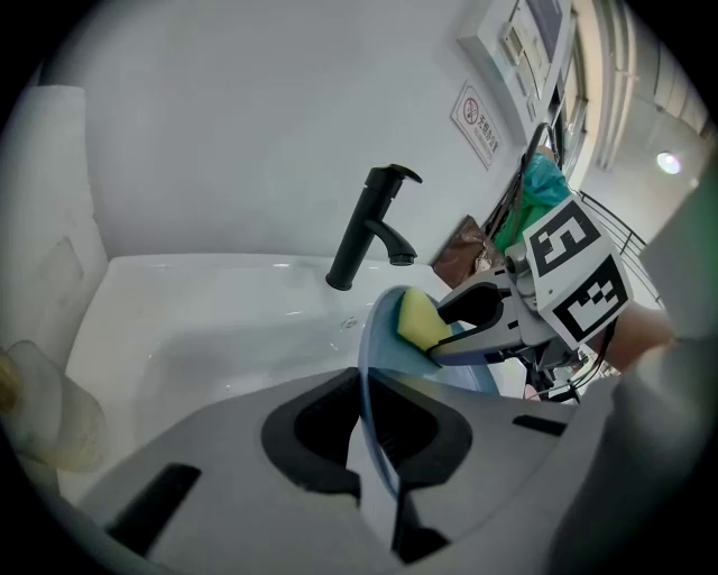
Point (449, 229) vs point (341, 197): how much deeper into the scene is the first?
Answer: 8.2 in
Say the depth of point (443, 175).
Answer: 13.3 in
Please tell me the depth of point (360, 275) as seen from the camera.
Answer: 12.8 in
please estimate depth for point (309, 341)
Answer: 9.4 in
